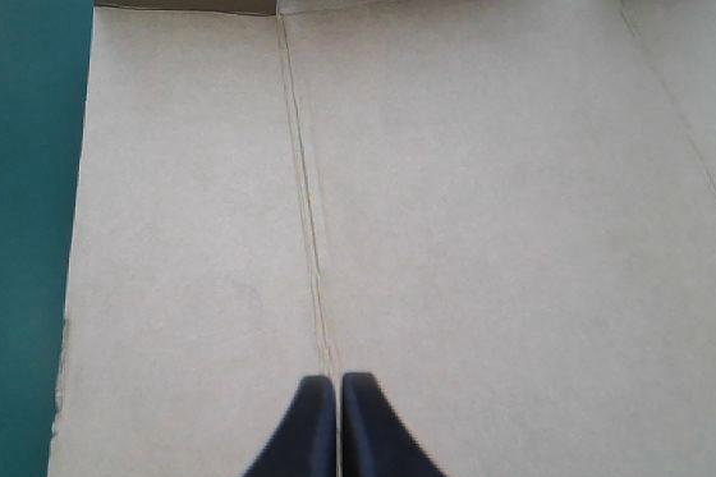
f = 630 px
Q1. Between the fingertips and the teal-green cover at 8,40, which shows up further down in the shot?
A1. the fingertips

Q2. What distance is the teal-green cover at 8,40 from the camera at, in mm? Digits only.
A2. 348

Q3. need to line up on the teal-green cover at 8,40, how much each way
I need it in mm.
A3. 175 to the left, 58 up

